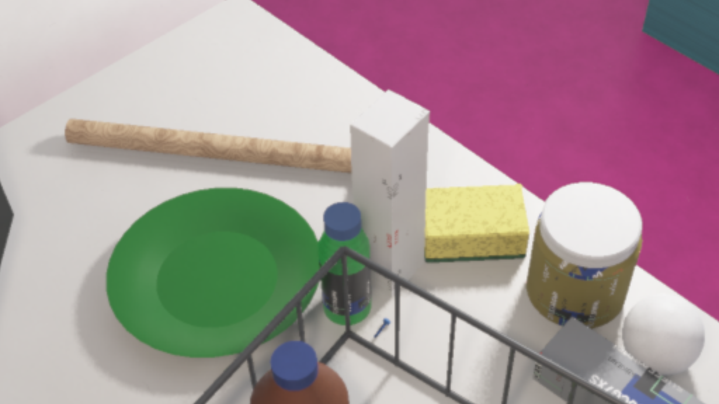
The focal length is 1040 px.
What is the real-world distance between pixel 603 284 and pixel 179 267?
374 millimetres

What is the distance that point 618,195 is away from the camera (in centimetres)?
85.4

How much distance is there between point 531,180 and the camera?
1964mm

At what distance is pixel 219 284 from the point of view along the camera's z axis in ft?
3.037

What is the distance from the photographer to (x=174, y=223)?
963 millimetres

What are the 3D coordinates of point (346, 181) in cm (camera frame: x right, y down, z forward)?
(-1.3, -2.0, 100.8)

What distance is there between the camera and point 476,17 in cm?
228.3

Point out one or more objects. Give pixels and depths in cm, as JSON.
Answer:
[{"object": "hammer", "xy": [208, 145], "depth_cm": 101.3}, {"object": "ball", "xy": [664, 334], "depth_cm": 81.1}, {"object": "plate", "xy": [211, 271], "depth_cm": 93.5}]

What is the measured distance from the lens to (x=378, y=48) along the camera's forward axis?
7.289ft

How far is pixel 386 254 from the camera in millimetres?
873

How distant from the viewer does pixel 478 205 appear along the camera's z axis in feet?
3.064

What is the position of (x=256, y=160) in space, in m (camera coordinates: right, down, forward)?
(-0.099, -0.040, 1.012)
